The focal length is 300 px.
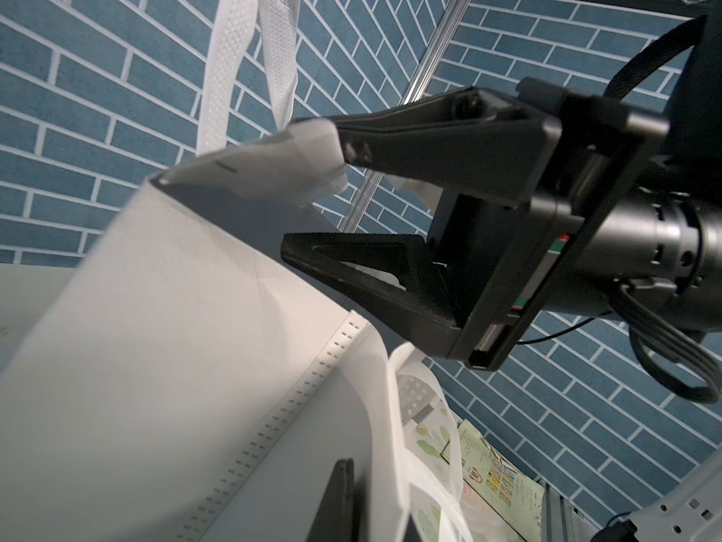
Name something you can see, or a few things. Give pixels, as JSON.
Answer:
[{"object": "boxy foil-lined delivery bag", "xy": [149, 352]}]

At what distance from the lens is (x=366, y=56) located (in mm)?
699

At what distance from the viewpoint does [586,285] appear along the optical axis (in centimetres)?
10.7

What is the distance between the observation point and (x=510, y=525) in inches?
18.60

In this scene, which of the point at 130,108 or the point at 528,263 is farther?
the point at 130,108

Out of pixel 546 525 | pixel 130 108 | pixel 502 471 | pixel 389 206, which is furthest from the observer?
pixel 389 206

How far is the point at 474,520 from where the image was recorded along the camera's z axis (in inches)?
17.35

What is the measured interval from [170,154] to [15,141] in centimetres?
17.0

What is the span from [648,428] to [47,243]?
106.7 cm

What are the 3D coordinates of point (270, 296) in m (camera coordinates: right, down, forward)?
(-0.030, 0.008, 0.100)

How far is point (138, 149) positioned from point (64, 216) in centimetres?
13.5

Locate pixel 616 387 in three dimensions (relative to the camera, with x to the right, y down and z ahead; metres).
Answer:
(0.518, 0.221, 0.598)

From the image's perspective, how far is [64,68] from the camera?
0.375m

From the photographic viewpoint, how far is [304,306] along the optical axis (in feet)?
0.343

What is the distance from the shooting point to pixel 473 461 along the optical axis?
22.50 inches

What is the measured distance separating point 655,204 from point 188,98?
22.58 inches

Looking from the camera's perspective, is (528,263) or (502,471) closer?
(528,263)

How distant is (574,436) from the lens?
2.061ft
